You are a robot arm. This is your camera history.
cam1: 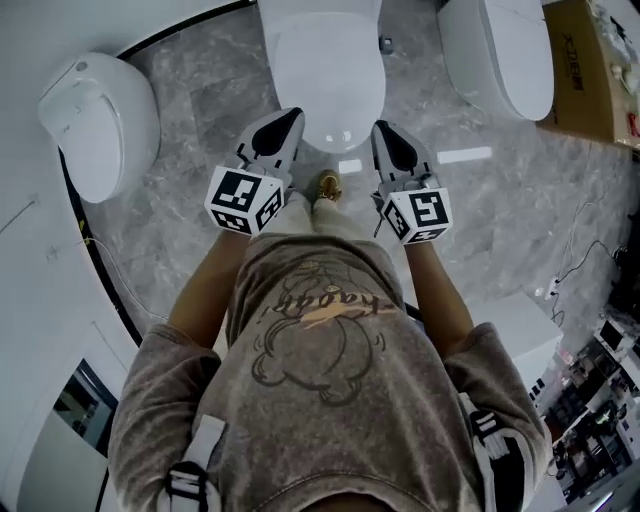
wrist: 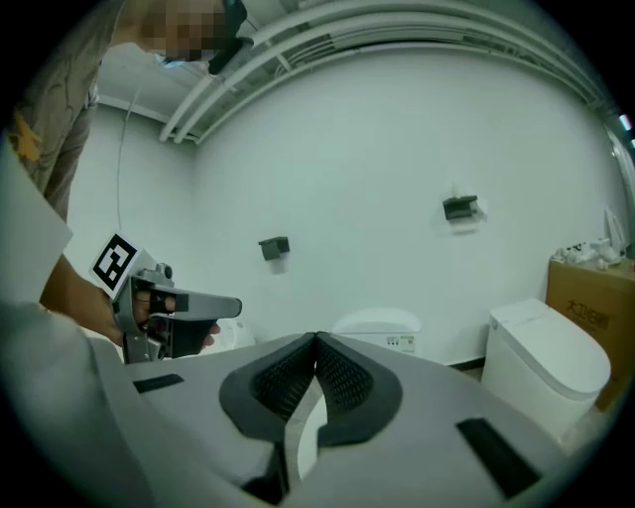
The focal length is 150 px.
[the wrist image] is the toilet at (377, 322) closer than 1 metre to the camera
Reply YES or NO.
YES.
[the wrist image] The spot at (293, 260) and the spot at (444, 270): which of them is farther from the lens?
The spot at (293, 260).
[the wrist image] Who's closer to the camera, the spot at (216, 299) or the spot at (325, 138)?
The spot at (216, 299).
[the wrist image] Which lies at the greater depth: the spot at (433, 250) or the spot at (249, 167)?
The spot at (249, 167).
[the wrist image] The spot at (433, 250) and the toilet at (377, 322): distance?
0.504 metres.
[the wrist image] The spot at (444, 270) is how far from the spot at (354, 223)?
0.570 metres.
